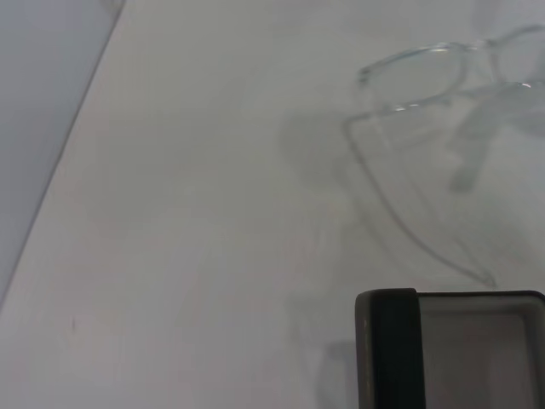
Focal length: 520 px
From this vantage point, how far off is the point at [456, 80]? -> 0.350 m.
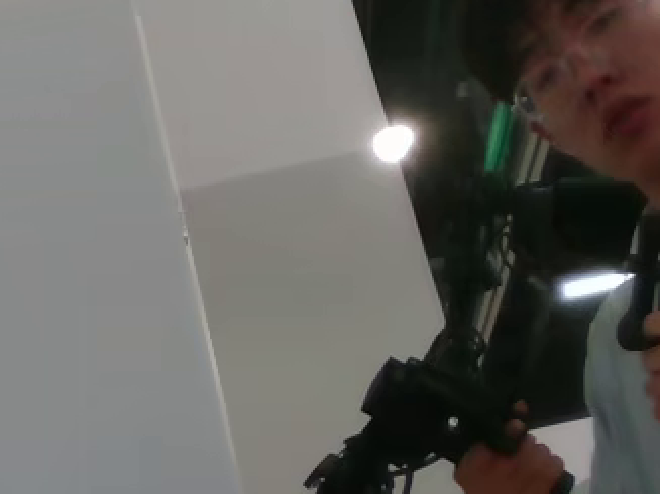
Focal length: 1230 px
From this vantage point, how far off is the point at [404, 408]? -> 1.131 m.
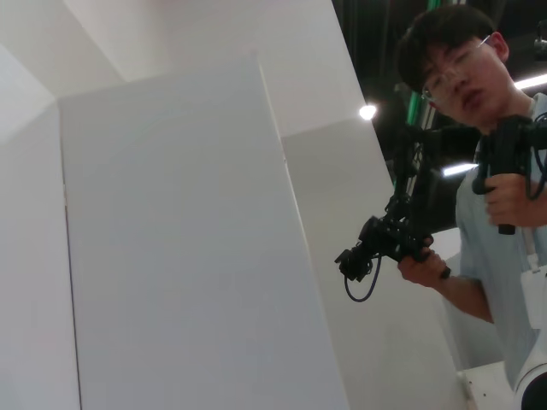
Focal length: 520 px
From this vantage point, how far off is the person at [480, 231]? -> 1.119 m.
